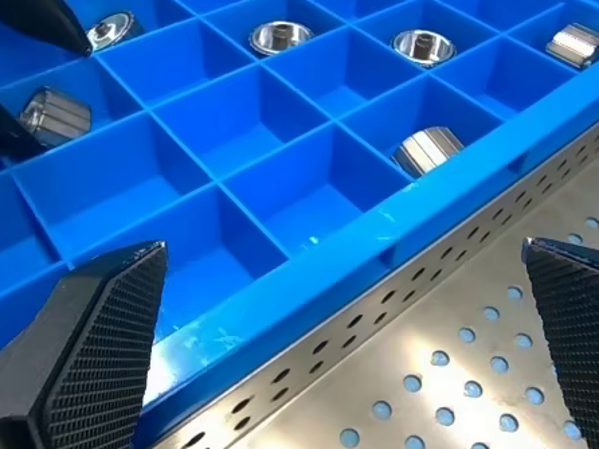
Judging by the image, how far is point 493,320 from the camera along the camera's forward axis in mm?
201

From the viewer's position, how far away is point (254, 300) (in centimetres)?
13.8

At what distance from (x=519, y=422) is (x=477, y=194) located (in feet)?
0.253

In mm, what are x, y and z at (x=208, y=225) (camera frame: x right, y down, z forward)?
(-34, 0, 196)

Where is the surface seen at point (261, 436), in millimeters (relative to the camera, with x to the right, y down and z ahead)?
(-12, 68, 172)

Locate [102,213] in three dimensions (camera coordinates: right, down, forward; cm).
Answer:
(-8.2, -0.5, 21.8)

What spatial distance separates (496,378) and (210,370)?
0.110m

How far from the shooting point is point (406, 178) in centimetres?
19.5

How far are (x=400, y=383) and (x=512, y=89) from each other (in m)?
0.162

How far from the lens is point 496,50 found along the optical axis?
0.256 metres

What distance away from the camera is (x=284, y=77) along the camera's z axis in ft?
0.816

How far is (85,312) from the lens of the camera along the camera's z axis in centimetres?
7.1

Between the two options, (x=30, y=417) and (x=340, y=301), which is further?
(x=340, y=301)

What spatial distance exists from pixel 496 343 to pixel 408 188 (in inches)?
2.86

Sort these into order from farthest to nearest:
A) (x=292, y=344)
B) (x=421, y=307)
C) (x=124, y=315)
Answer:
(x=421, y=307)
(x=292, y=344)
(x=124, y=315)

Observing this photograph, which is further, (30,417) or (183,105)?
(183,105)

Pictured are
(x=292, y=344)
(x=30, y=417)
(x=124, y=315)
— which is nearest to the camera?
(x=30, y=417)

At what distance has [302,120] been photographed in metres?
0.228

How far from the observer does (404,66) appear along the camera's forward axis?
9.54 inches

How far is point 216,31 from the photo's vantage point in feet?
0.817

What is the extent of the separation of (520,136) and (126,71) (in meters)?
0.176

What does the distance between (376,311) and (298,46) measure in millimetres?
134

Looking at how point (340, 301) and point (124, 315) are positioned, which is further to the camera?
point (340, 301)
